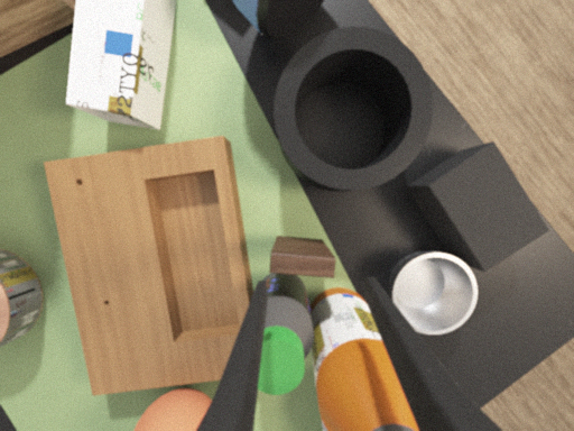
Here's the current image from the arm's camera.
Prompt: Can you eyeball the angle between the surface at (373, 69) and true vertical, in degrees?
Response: Approximately 0 degrees

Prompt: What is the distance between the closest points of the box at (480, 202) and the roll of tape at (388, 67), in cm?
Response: Approximately 2.3 centimetres

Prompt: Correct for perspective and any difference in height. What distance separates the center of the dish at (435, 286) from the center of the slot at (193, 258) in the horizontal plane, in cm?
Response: Approximately 18.8 centimetres

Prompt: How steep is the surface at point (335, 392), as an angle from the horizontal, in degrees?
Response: Approximately 61 degrees

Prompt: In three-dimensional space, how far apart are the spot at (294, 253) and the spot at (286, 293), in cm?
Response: Approximately 3.3 centimetres

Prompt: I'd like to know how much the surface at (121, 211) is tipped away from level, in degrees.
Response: Approximately 0 degrees

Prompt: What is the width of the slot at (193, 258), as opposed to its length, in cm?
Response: Approximately 5.4 centimetres

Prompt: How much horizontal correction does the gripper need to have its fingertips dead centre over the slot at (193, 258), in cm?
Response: Approximately 8.8 centimetres

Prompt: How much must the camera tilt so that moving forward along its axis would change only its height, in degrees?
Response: Approximately 4 degrees

